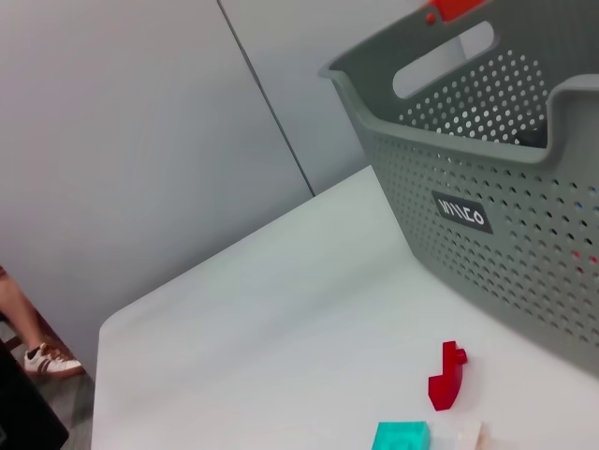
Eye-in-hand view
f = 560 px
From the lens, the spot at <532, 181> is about 0.270 metres away.
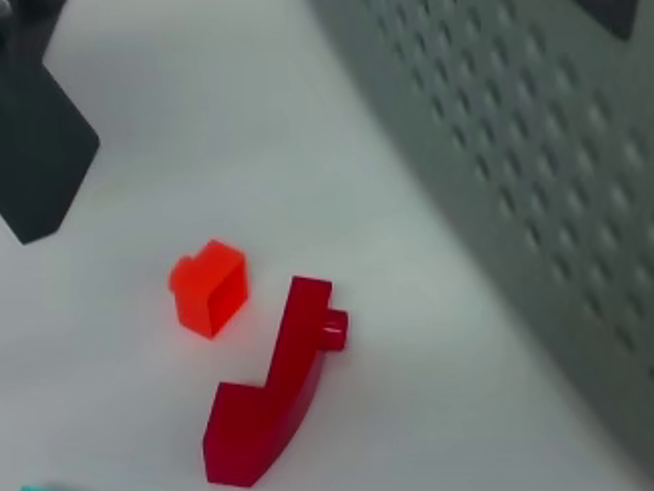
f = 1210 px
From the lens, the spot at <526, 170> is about 0.238 metres away.
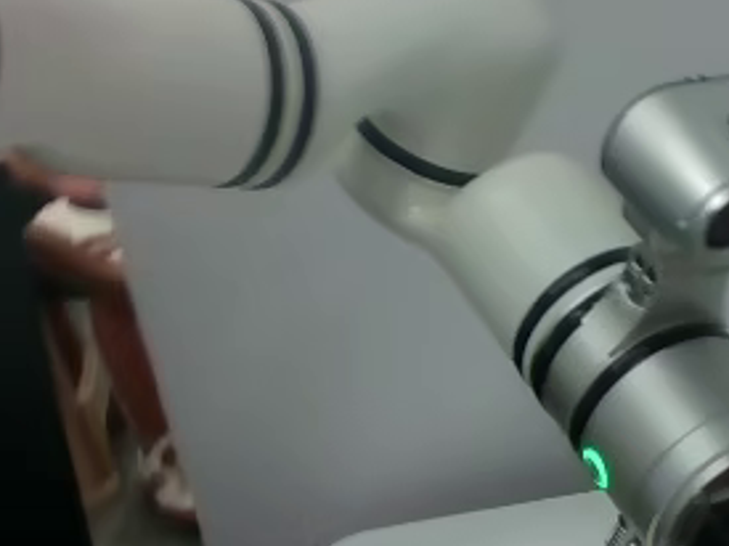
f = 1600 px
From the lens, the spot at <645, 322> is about 0.455 metres away.
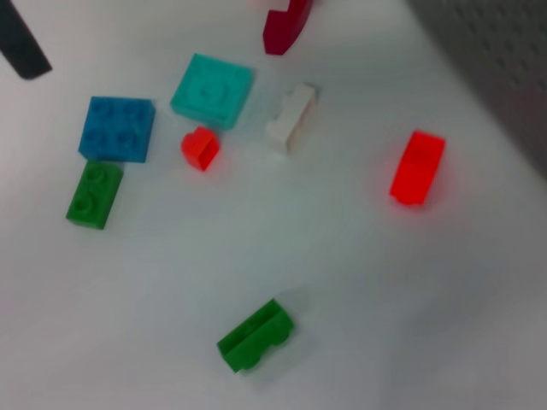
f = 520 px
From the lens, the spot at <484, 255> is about 0.233 metres away.
